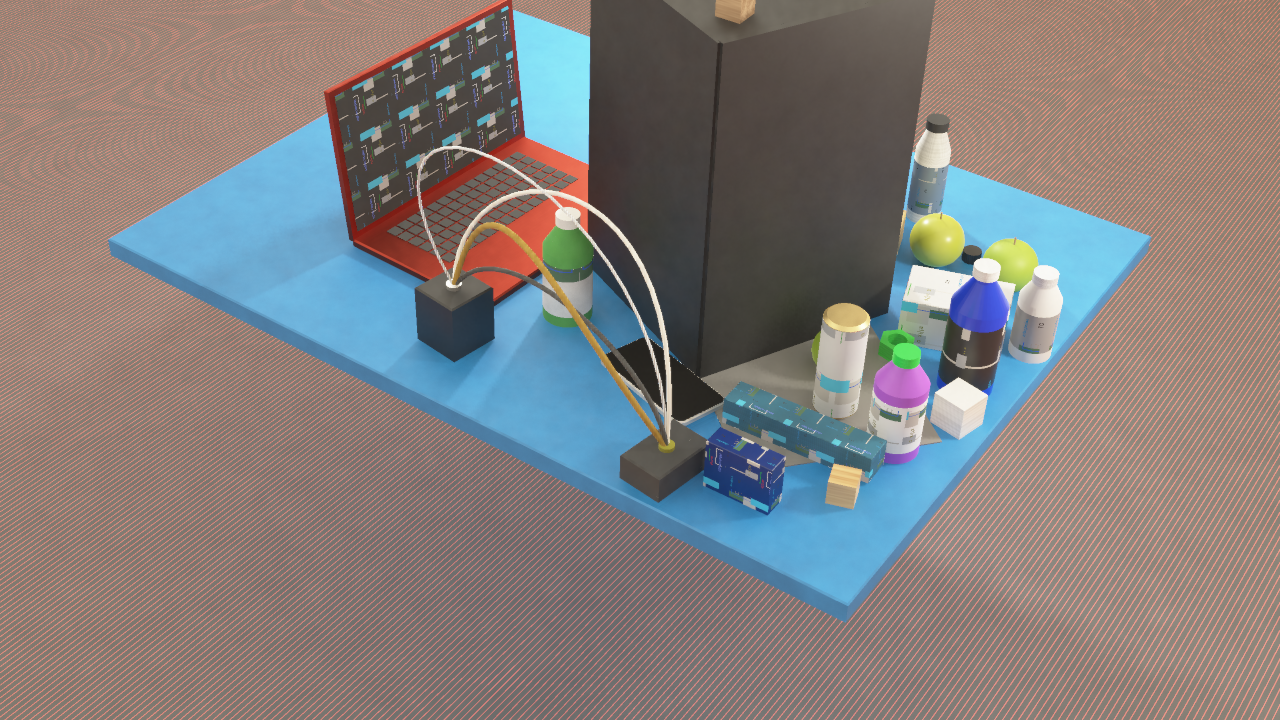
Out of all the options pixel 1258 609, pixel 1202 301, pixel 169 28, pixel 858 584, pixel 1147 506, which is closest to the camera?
pixel 858 584

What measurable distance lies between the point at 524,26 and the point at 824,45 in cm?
99.8

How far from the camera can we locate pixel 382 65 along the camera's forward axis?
2.127 meters

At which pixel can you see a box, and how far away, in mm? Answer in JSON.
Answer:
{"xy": [803, 430], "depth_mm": 1871}

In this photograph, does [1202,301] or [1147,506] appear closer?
[1147,506]

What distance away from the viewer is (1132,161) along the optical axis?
3683 mm

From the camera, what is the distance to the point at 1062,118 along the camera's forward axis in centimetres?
382.3

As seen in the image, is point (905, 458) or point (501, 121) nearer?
point (905, 458)

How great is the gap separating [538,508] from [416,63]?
2.832ft

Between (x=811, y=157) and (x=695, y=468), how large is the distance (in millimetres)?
373

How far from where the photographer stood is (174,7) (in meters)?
4.118

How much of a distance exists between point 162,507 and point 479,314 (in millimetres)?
979

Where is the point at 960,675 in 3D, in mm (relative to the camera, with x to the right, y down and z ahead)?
(478, 470, 2498)

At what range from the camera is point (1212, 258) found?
11.131 feet

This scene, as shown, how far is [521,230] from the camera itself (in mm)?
2214

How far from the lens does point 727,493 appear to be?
183.3cm

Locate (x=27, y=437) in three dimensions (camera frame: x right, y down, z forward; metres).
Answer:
(-1.042, 0.132, 2.852)

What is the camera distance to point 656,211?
6.428 feet
